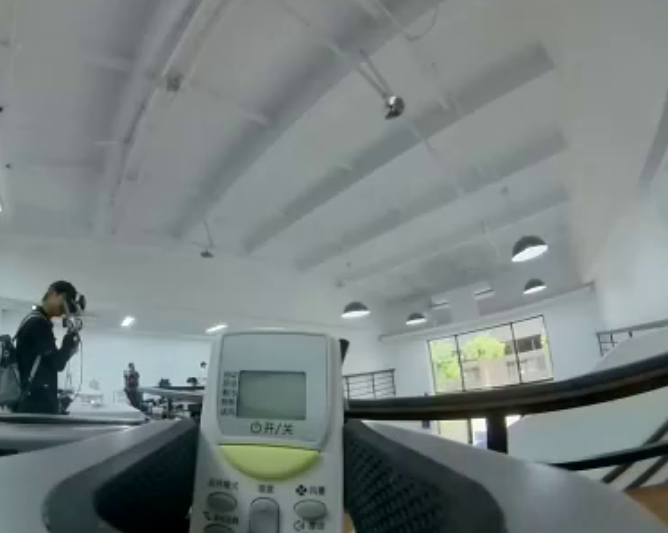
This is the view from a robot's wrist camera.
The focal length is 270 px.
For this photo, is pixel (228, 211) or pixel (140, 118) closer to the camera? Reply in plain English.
Looking at pixel (228, 211) and pixel (140, 118), what sits nearer the lens is pixel (140, 118).
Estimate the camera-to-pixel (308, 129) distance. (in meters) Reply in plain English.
Along the camera's viewing axis, pixel (308, 129) is 2.86 m out.
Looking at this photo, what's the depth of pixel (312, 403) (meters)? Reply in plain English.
Measured from the camera, pixel (312, 403) is 0.09 m away.
